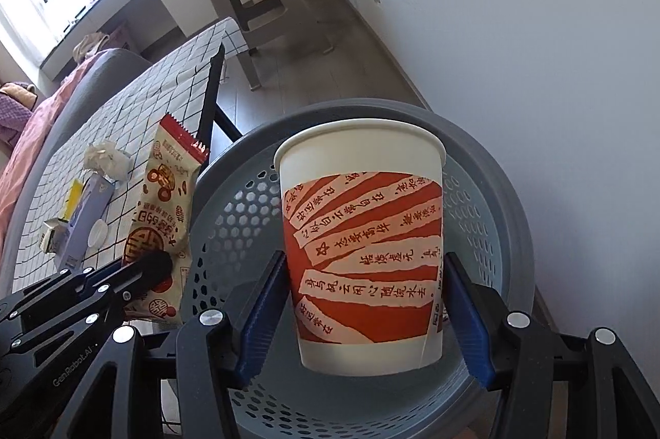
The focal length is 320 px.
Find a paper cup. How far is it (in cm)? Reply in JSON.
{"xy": [360, 183], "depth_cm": 9.5}
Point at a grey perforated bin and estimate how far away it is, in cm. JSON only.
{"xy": [301, 421], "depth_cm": 17.9}
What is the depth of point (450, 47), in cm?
46.1
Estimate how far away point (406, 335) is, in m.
0.088
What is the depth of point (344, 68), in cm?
105.9
